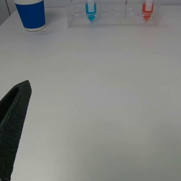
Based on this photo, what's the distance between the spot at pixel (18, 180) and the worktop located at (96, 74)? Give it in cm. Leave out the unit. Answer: 21.1
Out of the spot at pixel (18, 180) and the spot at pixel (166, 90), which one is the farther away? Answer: spot at pixel (166, 90)
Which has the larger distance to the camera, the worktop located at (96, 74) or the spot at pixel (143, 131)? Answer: worktop located at (96, 74)
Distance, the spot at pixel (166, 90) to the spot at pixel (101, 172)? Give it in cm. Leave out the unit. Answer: 17.7
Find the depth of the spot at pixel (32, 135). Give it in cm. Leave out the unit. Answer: 25.6
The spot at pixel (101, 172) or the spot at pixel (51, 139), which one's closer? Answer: spot at pixel (101, 172)
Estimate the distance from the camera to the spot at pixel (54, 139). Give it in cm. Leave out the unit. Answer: 25.1
